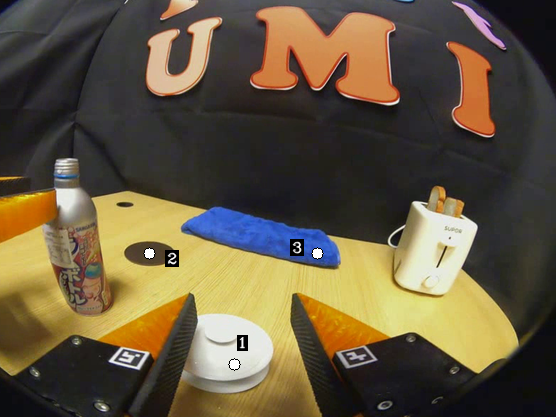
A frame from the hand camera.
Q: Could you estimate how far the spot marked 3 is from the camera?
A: 0.401 m
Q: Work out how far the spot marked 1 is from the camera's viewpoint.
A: 0.116 m
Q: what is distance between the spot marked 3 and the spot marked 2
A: 0.295 m
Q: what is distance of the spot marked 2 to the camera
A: 0.326 m
